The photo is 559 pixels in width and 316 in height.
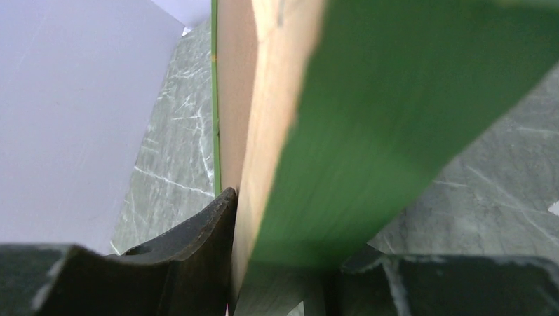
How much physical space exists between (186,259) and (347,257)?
3.8 cm

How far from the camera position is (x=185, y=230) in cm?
9.4

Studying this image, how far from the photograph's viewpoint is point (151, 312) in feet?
0.186

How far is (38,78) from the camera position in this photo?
51.8cm

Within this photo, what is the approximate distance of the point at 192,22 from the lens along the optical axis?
0.737 meters

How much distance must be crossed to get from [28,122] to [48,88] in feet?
0.223

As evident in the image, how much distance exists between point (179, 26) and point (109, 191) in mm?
430

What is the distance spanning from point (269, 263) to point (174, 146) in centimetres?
49.2

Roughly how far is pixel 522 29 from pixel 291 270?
71 millimetres

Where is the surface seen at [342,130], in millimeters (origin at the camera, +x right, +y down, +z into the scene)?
(9, -4, 45)

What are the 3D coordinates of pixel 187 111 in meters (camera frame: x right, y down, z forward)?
(-0.166, -0.085, 0.551)

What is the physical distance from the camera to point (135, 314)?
2.06 inches

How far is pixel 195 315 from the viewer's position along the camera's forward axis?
7.7cm

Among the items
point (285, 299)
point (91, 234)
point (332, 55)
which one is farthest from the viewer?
point (91, 234)

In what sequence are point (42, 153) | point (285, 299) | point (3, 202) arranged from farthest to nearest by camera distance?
1. point (42, 153)
2. point (3, 202)
3. point (285, 299)

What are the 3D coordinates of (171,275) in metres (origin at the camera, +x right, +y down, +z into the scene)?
(-0.022, 0.024, 0.061)

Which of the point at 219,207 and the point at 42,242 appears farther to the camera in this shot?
the point at 42,242

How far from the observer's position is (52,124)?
20.64 inches

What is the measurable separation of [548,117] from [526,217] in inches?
2.69

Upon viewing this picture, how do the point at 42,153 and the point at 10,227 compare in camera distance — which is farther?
the point at 42,153

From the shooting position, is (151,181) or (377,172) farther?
(151,181)

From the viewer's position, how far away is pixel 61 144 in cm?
53.1

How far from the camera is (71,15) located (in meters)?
0.567
